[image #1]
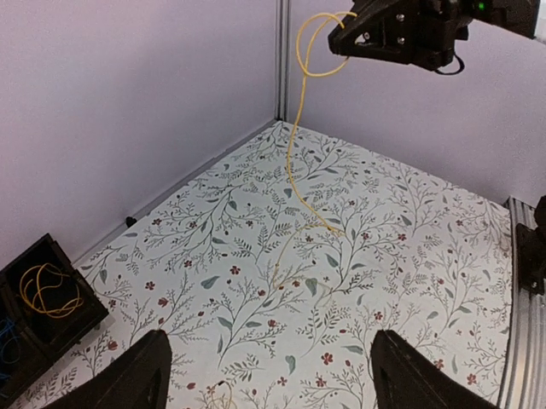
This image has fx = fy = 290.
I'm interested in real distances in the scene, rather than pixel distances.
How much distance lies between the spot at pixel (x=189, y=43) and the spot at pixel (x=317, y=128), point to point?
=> 48.1 cm.
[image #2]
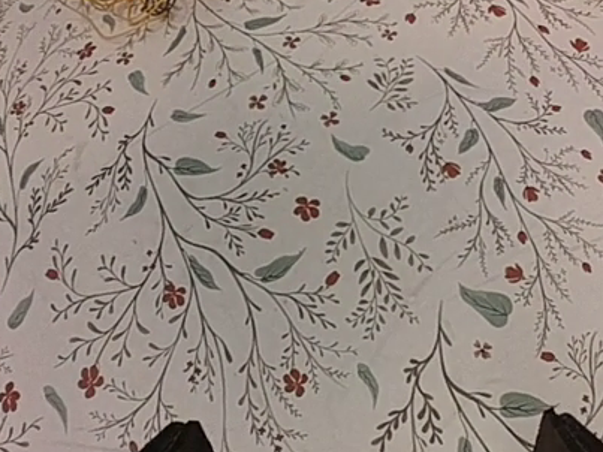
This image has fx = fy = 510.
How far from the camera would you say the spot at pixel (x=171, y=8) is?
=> 41.4 cm.
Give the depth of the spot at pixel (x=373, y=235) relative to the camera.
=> 29.8 cm.
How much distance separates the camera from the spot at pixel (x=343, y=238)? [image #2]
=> 30.0 cm.
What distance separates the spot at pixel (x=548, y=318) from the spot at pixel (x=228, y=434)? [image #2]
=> 18.8 cm.
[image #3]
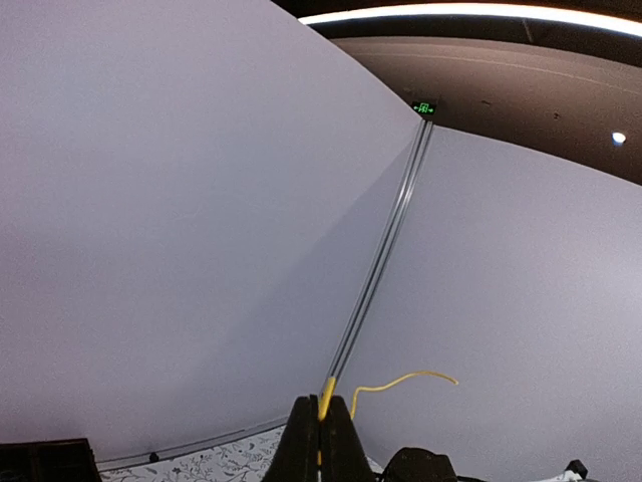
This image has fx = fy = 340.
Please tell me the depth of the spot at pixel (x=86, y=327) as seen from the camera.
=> 45.6 cm.
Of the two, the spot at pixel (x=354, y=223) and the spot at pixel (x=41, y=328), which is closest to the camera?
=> The spot at pixel (x=41, y=328).
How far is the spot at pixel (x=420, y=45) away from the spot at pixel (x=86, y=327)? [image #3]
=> 273.0 cm.
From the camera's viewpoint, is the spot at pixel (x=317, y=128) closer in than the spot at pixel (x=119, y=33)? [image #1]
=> No.
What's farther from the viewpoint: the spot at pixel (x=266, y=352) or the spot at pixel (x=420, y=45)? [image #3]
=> The spot at pixel (x=420, y=45).
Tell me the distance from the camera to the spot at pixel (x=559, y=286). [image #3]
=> 63.4 cm.
